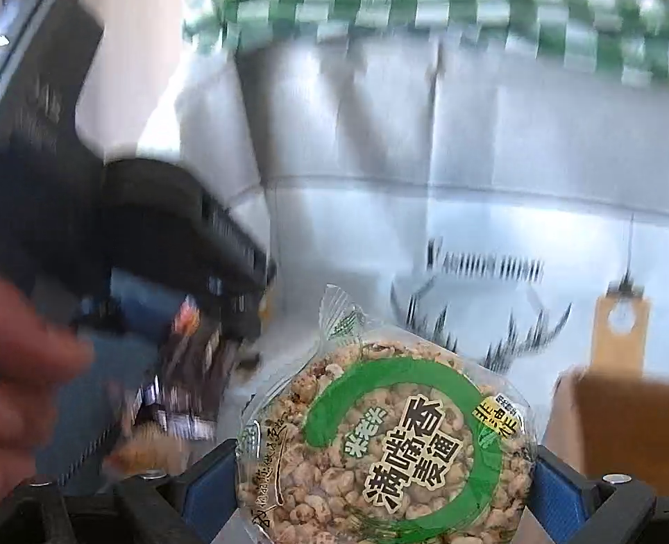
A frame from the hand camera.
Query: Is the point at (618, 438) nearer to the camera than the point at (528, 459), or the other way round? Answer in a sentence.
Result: Between the point at (618, 438) and the point at (528, 459), the nearer to the camera turns out to be the point at (528, 459).
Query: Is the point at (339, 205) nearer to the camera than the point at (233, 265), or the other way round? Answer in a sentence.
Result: Between the point at (339, 205) and the point at (233, 265), the nearer to the camera turns out to be the point at (233, 265).
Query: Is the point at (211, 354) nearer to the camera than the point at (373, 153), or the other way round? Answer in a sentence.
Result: Between the point at (211, 354) and the point at (373, 153), the nearer to the camera turns out to be the point at (211, 354).
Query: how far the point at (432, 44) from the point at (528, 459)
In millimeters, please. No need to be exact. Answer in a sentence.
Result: The distance of the point at (432, 44) from the point at (528, 459) is about 499 mm.
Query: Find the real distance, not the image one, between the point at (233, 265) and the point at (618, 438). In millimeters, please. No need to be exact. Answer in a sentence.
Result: The Euclidean distance from the point at (233, 265) to the point at (618, 438) measures 258 mm.
